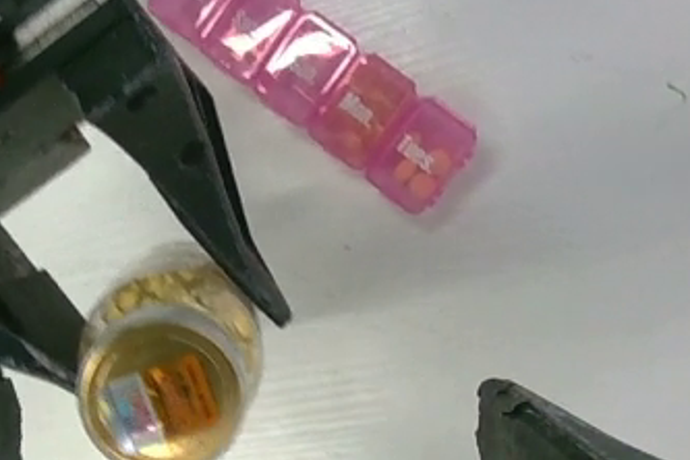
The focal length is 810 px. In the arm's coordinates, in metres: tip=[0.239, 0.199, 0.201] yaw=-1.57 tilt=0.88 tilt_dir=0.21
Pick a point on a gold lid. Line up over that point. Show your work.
Gold lid: pixel (162, 396)
Going straight down, the gripper lands at: (363, 328)
Error right in the image ≈ -0.028 m
Error up in the image ≈ -0.006 m
Image right, in the arm's axes = (cos(yaw), sin(yaw)) = (cos(-1.57), sin(-1.57)) = (0.001, -1.000)
Image up, in the arm's axes = (-sin(yaw), cos(yaw)) = (1.000, 0.001)
Move = error right × image right + error up × image up = -0.028 × (0.001, -1.000) + (-0.006) × (1.000, 0.001) = (-0.006, 0.028) m
New position = tip + move = (0.239, 0.199) + (-0.006, 0.028) = (0.233, 0.227) m
Length of the move = √((-0.006)² + 0.028²) = 0.029 m
Already lined up (within 0.02 m)? 0.029 ≥ 0.02, so no
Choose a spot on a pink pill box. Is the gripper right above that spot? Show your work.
Pink pill box: pixel (355, 104)
Going straight down, the gripper lands at: (363, 328)
Error right in the image ≈ 0.000 m
Error up in the image ≈ 0.087 m
Image right, in the arm's axes = (cos(yaw), sin(yaw)) = (cos(-1.57), sin(-1.57)) = (0.001, -1.000)
Image up, in the arm's axes = (-sin(yaw), cos(yaw)) = (1.000, 0.001)
Move = error right × image right + error up × image up = 0.000 × (0.001, -1.000) + 0.087 × (1.000, 0.001) = (0.087, 0.000) m
New position = tip + move = (0.239, 0.199) + (0.087, 0.000) = (0.326, 0.199) m
Length of the move = √(0.087² + 0.000²) = 0.087 m
Lined up (within 0.02 m)? 0.087 ≥ 0.02, so no
